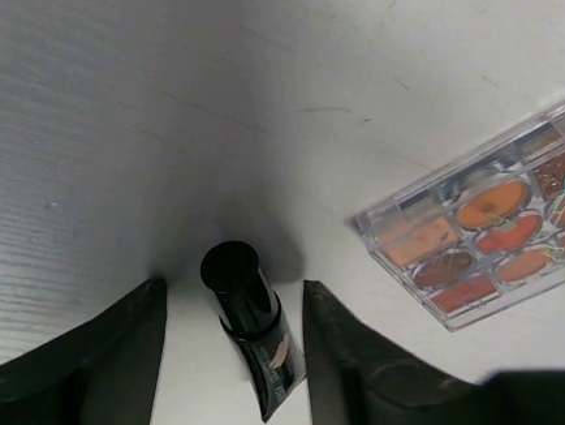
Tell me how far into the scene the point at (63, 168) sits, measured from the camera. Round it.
11 cm
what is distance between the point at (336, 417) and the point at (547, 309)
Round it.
16 cm
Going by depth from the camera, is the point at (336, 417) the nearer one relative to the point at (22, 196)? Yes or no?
yes
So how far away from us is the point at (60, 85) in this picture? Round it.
9 cm
